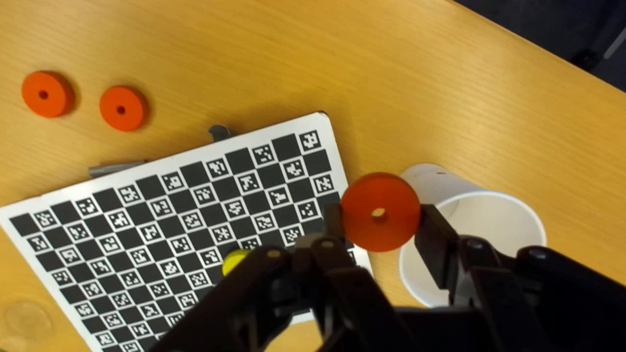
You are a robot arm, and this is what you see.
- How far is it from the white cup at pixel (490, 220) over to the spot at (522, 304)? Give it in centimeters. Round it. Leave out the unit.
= 21
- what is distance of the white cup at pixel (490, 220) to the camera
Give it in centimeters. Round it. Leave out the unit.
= 28
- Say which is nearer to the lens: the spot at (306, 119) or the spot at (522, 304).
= spot at (522, 304)
